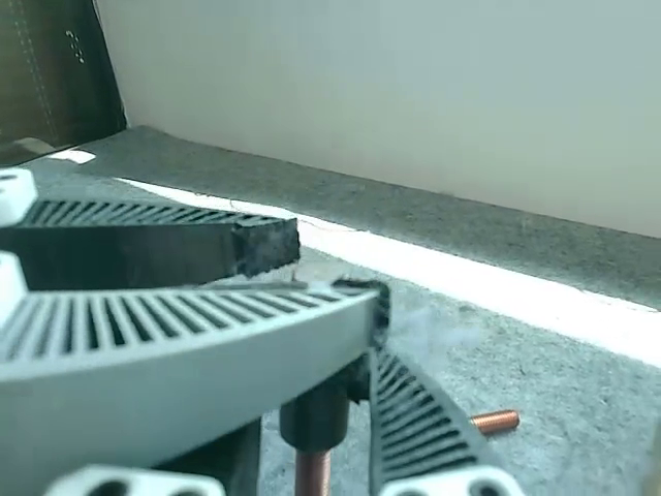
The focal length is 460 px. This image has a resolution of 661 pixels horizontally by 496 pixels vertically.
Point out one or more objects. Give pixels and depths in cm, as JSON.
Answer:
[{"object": "dark sleeve", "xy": [315, 413], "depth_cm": 11.9}]

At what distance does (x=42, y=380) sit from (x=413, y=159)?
0.473 m

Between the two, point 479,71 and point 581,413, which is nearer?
point 581,413

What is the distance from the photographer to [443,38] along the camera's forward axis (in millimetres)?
433

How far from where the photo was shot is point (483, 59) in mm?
423

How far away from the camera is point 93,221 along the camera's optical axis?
10.6 cm

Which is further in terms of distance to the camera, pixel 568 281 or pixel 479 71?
pixel 479 71

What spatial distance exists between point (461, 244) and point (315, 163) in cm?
24.1

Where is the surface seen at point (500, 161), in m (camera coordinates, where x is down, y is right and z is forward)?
(-0.086, 0.155, 0.458)

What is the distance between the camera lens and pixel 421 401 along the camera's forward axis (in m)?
0.096

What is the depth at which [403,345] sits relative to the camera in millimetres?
309

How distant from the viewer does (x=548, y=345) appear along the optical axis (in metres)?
0.306

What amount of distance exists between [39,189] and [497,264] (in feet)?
1.706

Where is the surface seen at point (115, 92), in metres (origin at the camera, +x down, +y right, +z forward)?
(-0.242, -0.351, 0.722)

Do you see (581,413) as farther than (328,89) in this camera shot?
No

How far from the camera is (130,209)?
11.4cm

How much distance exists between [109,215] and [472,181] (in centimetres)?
42.3

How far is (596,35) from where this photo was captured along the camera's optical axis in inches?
14.58
